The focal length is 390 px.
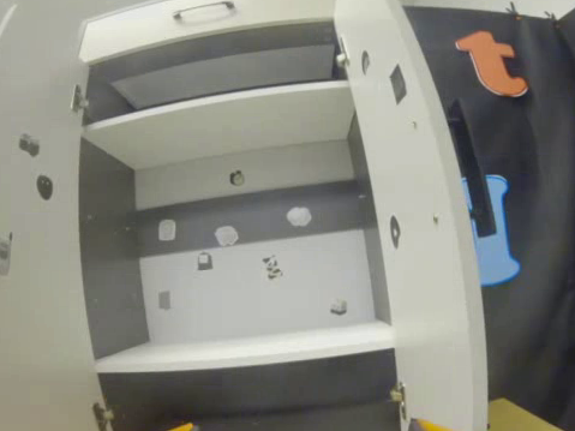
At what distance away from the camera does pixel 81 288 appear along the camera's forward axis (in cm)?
40.0

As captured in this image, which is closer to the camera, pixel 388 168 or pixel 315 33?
pixel 388 168

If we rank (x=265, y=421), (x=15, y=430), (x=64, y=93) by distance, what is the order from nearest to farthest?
(x=15, y=430) → (x=64, y=93) → (x=265, y=421)

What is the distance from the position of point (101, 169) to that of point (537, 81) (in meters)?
0.812

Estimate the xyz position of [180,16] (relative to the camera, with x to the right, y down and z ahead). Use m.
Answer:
(-0.142, -0.308, 0.438)

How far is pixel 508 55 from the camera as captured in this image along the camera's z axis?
25.47 inches

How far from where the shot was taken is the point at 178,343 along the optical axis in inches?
20.57

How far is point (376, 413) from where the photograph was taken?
476 mm

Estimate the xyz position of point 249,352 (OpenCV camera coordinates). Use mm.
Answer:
(-42, 163, 380)

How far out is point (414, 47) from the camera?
0.796ft

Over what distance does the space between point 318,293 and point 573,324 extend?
0.505m

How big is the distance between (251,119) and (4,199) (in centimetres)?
32.5

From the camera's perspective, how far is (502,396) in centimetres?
56.9

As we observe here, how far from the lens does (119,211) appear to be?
53.6 cm

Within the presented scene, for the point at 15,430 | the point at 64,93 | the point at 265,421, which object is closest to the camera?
the point at 15,430

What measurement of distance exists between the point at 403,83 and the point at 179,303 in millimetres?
474

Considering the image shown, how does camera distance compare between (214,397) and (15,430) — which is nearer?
(15,430)

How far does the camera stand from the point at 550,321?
564 millimetres

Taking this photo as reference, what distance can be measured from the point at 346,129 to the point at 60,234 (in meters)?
0.422

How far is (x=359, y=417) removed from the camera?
471 millimetres

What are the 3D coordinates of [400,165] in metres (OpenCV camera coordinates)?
(0.092, -0.049, 0.305)

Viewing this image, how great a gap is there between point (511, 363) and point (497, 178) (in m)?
0.386

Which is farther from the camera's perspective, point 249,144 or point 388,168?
point 249,144
